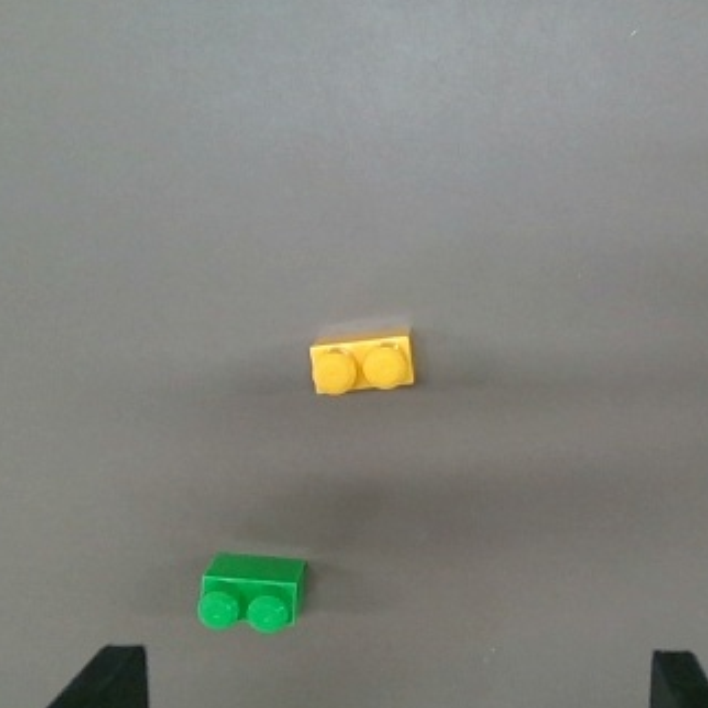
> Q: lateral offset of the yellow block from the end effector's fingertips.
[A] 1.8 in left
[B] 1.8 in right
A
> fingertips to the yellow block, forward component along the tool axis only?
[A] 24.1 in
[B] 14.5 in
B
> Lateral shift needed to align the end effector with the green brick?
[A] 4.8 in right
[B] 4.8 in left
B
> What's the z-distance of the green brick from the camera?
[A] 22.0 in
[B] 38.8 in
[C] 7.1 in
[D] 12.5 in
A
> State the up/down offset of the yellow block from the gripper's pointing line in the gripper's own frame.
0.7 in up.
